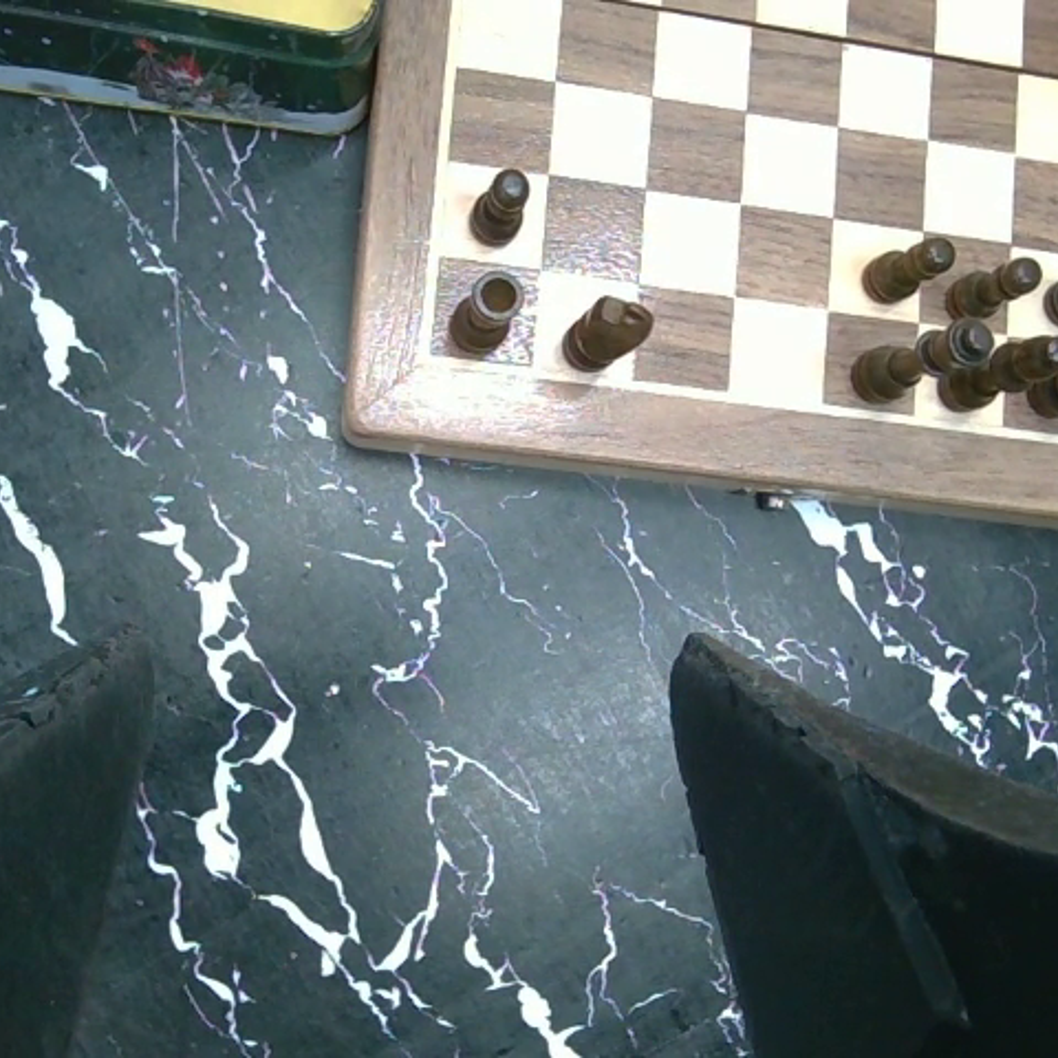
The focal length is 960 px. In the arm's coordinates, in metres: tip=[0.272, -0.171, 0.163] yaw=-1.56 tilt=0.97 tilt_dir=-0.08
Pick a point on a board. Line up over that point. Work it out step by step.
Board: pixel (741, 153)
Spot straight below the gripper: (352, 639)
Offset right in the picture ≈ 0.117 m
Offset up in the picture ≈ 0.151 m
Picture right, in the arm's axes = (cos(yaw), sin(yaw)) = (cos(-1.56), sin(-1.56)) = (0.011, -1.000)
Picture up, in the arm's axes = (-sin(yaw), cos(yaw)) = (1.000, 0.011)
Move = offset right × picture right + offset up × picture up = 0.117 × (0.011, -1.000) + 0.151 × (1.000, 0.011) = (0.152, -0.115) m
Target = tip + move = (0.272, -0.171) + (0.152, -0.115) = (0.424, -0.286) m
Length of the move = √(0.152² + (-0.115)²) = 0.191 m
Lined up already (within 0.02 m)? 0.191 ≥ 0.02, so no
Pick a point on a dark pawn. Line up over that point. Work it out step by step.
Dark pawn: pixel (911, 265)
Spot straight below the gripper: (352, 639)
Offset right in the picture ≈ 0.161 m
Offset up in the picture ≈ 0.111 m
Picture right, in the arm's axes = (cos(yaw), sin(yaw)) = (cos(-1.56), sin(-1.56)) = (0.011, -1.000)
Picture up, in the arm's axes = (-sin(yaw), cos(yaw)) = (1.000, 0.011)
Move = offset right × picture right + offset up × picture up = 0.161 × (0.011, -1.000) + 0.111 × (1.000, 0.011) = (0.113, -0.160) m
Target = tip + move = (0.272, -0.171) + (0.113, -0.160) = (0.385, -0.331) m
Length of the move = √(0.113² + (-0.160)²) = 0.196 m
Lined up already (within 0.02 m)? 0.196 ≥ 0.02, so no
